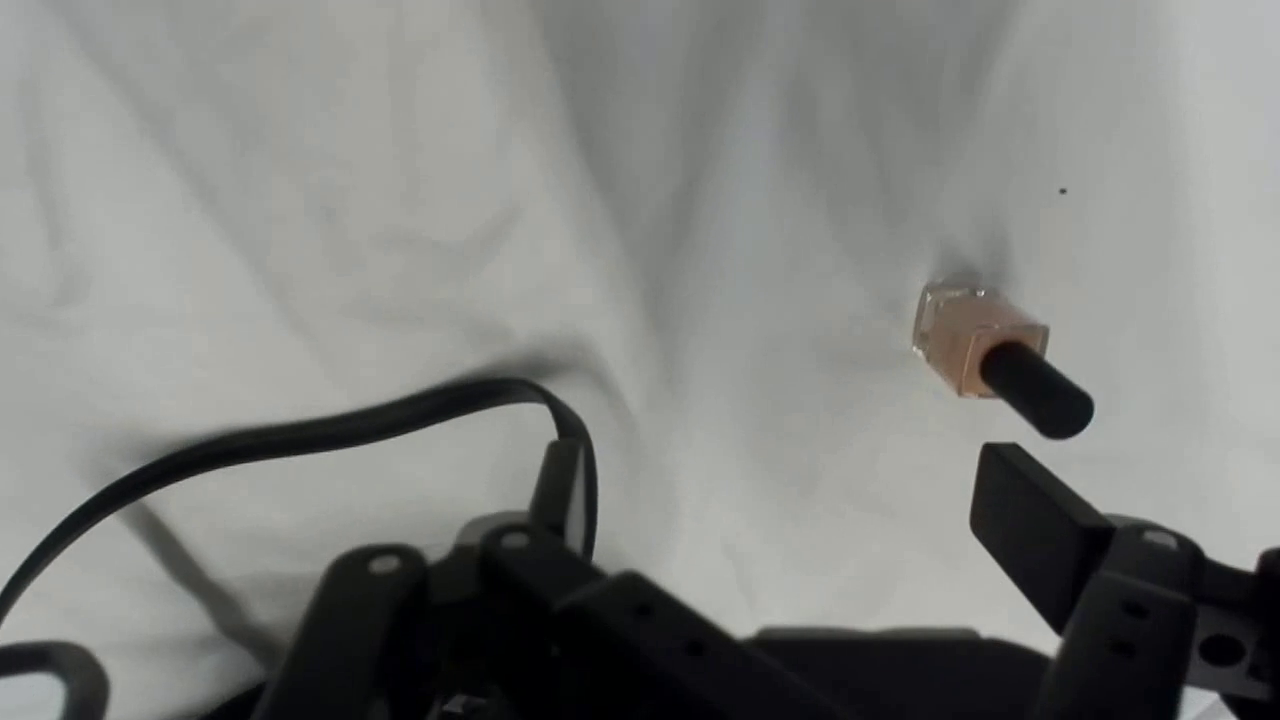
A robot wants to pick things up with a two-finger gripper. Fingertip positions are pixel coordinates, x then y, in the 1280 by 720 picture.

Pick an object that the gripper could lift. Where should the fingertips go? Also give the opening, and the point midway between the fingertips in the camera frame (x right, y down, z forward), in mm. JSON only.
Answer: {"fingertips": [[965, 415], [1064, 327]], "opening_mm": 40, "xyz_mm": [119, 3, 237]}

